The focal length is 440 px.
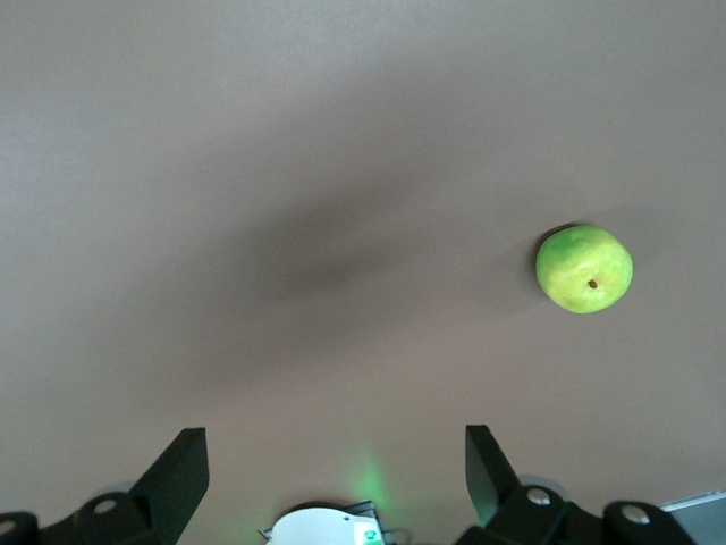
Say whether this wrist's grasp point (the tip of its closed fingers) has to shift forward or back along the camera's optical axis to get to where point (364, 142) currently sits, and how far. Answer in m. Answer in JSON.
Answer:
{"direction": "forward", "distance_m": 0.235}

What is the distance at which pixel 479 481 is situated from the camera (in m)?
0.131

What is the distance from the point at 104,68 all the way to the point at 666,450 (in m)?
0.795

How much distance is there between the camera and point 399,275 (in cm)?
46.5

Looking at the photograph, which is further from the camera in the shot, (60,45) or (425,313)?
(425,313)

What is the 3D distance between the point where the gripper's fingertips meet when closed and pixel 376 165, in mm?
295

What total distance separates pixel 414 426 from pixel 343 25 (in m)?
0.463

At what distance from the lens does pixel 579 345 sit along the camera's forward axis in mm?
512

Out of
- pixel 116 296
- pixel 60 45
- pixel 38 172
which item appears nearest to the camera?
pixel 60 45

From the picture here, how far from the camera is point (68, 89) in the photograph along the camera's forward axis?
37.4 centimetres

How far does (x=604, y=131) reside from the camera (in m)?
0.397

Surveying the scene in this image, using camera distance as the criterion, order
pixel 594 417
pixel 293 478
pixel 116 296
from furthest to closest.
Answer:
pixel 293 478
pixel 594 417
pixel 116 296

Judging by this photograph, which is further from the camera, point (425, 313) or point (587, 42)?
point (425, 313)

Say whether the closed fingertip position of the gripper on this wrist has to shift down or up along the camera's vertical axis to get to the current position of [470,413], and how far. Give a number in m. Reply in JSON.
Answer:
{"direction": "down", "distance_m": 0.120}

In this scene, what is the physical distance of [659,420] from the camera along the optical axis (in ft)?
1.882

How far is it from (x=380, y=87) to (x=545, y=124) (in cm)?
15.2

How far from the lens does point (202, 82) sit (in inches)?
14.70

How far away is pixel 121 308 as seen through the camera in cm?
48.0

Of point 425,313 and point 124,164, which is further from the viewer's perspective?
point 425,313

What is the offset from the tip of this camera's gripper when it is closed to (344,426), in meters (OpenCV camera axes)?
(-0.017, 0.138, 0.407)

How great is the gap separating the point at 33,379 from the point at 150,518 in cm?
54.6

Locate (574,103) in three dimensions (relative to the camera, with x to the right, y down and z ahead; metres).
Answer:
(0.185, -0.151, 0.385)

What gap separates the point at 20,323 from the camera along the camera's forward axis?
48.8cm

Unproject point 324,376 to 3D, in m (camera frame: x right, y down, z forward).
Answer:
(-0.049, 0.123, 0.530)

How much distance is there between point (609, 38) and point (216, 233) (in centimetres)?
39.3

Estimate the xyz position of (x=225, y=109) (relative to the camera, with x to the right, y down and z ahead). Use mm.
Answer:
(-124, -145, 384)

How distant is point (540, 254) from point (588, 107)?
140mm
